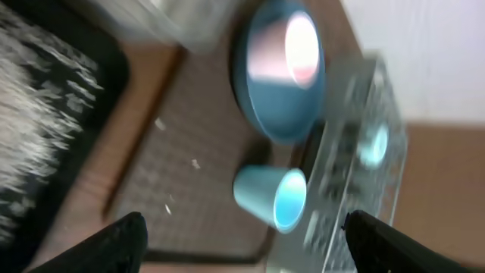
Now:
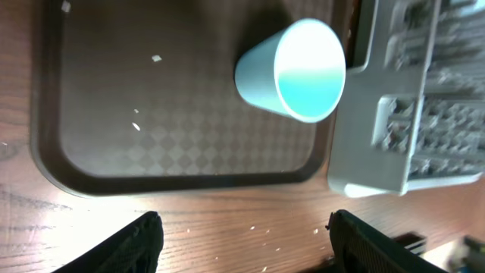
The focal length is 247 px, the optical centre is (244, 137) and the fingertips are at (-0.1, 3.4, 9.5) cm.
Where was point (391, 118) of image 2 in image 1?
[319, 228]
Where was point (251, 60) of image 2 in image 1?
[250, 177]
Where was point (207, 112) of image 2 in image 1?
[211, 204]
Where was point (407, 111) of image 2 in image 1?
[330, 224]
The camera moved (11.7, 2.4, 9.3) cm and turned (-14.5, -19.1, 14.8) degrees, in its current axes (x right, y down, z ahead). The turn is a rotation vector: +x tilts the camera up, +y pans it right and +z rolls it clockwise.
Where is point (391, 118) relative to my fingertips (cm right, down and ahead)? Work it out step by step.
In image 1: (319, 228)
Lens distortion: small
Without the rotation = (319, 228) rotated by (14.5, 19.1, -14.8) degrees = (432, 136)
Parallax in x = 432 − 391 = 41 px
Pixels from centre = 432 − 244 = 188 px
Depth = (focal length × move right − pixels from centre × move ahead) / parallax = (247 × 11.7 − 188 × 9.3) / 41 = (2889.9 − 1748.4) / 41 = 1141.5 / 41 = 27.8 cm
Right of the camera ≈ 16.7 cm
Down from the camera ≈ -2.1 cm
From the fingertips = (right, down, depth) − fingertips = (16.7, -2.1, 27.8) − (-0.1, 3.4, 9.5) = (16.8, -5.5, 18.3) cm
Would the fingertips close on that exact spot? no
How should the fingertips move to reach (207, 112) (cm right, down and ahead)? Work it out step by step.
In image 1: (211, 204)
Lens distortion: small
Without the rotation = (211, 204) rotated by (14.5, 19.1, -14.8) degrees = (303, 136)
Parallax in x = 303 − 207 = 96 px
Pixels from centre = 303 − 244 = 59 px
Depth = (focal length × move right − pixels from centre × move ahead) / parallax = (247 × 11.7 − 59 × 9.3) / 96 = (2889.9 − 548.7) / 96 = 2341.2 / 96 = 24.4 cm
Right of the camera = (x − centre x) × depth / focal length = (207 − 244) × 24.4 / 247 = -3.7 cm
Down from the camera = (y − centre y) × depth / focal length = (112 − 137) × 24.4 / 247 = -2.5 cm
From the fingertips = (right, down, depth) − fingertips = (-3.7, -2.5, 24.4) − (-0.1, 3.4, 9.5) = (-3.6, -5.9, 14.9) cm
Would the fingertips close on that exact spot? no
